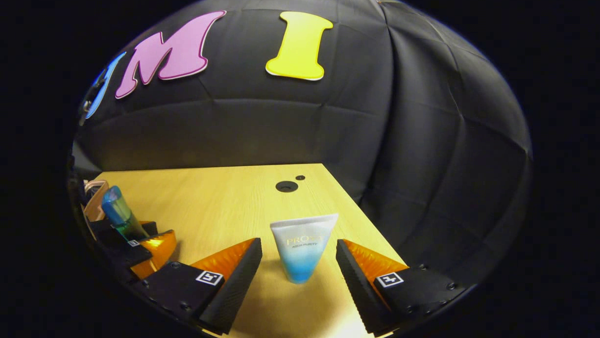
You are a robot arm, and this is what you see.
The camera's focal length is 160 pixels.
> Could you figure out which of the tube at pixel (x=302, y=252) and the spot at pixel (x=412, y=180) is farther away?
The spot at pixel (x=412, y=180).
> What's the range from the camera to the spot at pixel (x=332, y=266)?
~178 mm.
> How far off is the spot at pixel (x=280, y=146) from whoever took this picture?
~475 mm.
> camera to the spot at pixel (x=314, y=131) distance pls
~464 mm.
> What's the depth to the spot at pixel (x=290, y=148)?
~487 mm.
